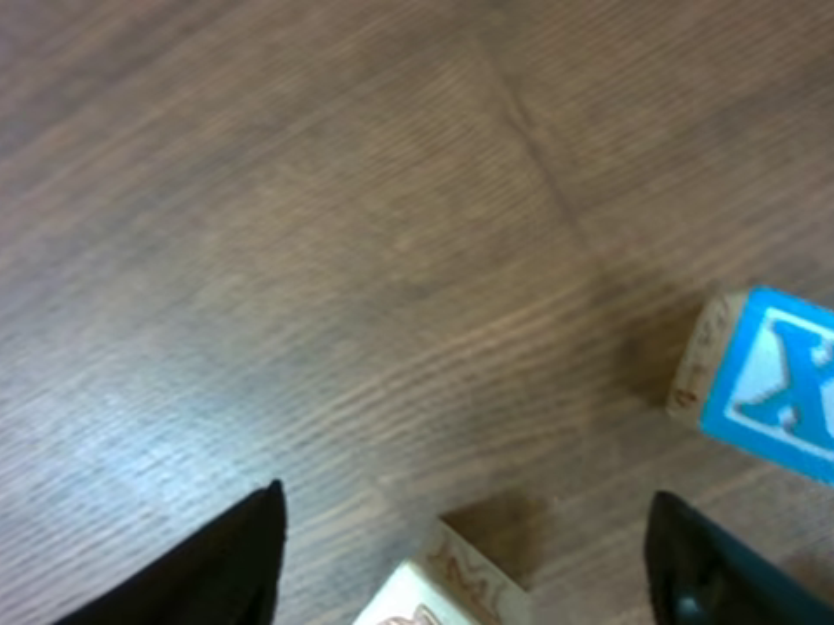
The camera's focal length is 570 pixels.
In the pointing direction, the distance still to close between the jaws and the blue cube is 1.8 centimeters.
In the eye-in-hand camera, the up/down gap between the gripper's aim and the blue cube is 1.7 centimeters up.
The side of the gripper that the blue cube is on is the right.
